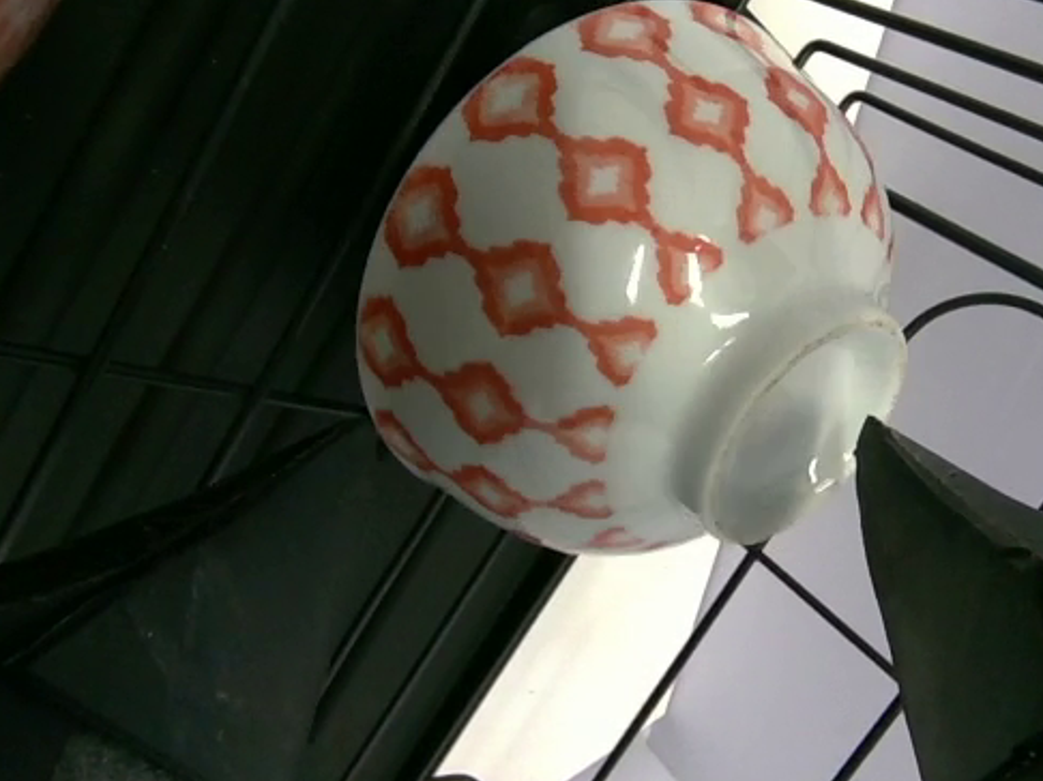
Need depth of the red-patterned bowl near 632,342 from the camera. ~12.7 cm.
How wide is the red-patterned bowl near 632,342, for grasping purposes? ~9.3 cm.
